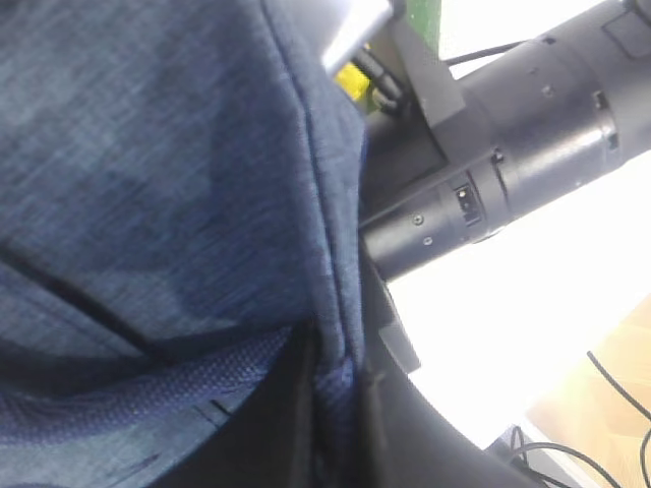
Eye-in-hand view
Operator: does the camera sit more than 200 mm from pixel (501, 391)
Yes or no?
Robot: yes
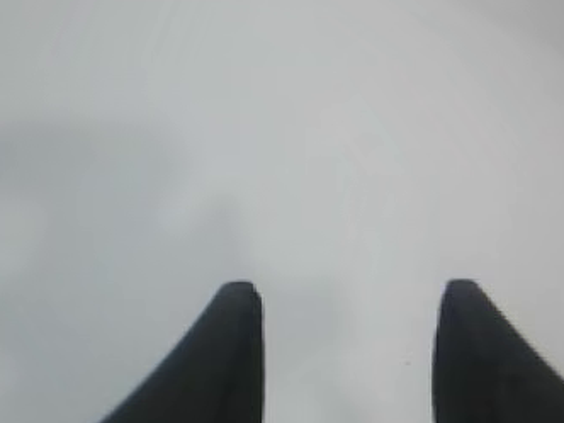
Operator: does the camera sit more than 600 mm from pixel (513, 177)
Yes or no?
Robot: no
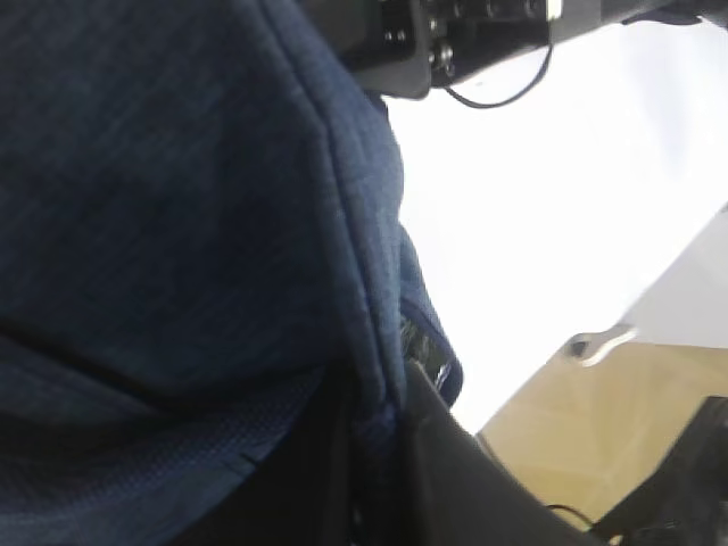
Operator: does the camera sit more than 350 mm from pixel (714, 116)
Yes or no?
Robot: yes
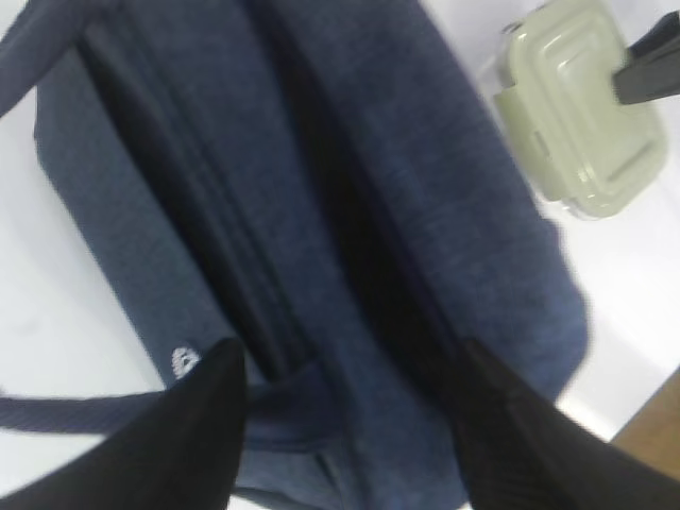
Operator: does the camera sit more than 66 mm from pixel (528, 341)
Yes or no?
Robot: yes
